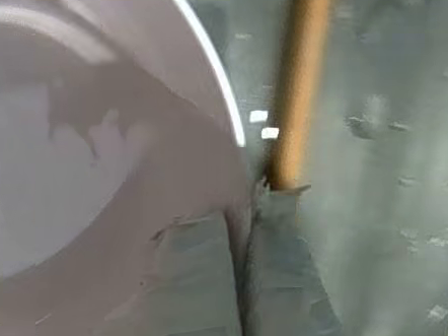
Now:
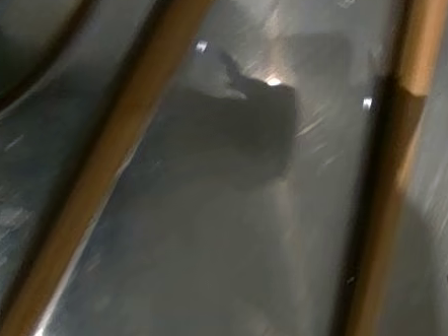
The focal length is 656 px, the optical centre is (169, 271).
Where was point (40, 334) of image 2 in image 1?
out of view
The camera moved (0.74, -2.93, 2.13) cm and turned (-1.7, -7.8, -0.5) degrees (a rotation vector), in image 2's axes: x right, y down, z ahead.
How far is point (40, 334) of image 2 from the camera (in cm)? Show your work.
Same point in image 1: out of view, so can't triangulate
Depth ≈ 16.7 cm
